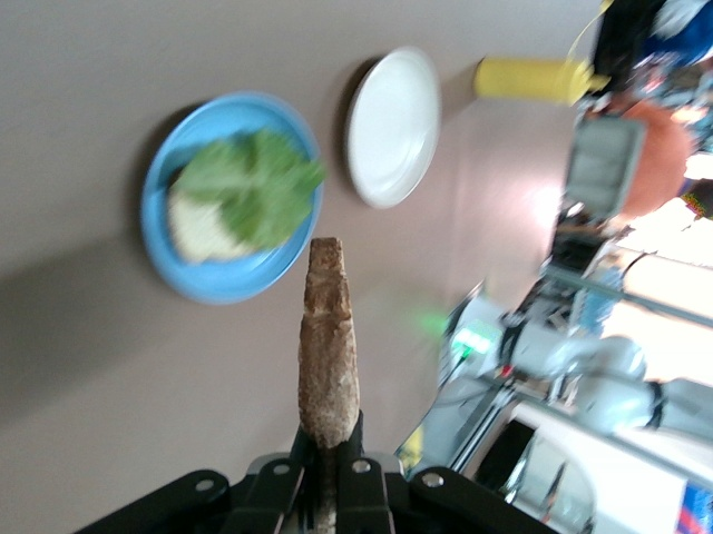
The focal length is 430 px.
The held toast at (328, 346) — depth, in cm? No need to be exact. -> 14 centimeters.
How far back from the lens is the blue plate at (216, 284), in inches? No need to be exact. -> 17 inches.
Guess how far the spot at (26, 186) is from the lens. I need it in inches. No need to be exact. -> 12 inches.
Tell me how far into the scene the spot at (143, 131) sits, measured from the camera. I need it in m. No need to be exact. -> 0.35 meters.
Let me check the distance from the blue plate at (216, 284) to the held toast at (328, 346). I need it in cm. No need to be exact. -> 33 centimeters.
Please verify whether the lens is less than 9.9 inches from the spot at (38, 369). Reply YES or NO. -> NO.
